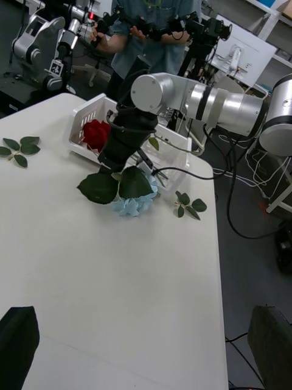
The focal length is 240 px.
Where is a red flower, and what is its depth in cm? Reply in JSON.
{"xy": [96, 134], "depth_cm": 70.0}
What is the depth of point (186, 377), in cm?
38.7
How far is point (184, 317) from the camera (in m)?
0.466
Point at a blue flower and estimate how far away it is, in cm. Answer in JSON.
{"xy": [135, 203], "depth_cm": 60.1}
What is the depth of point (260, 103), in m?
0.435
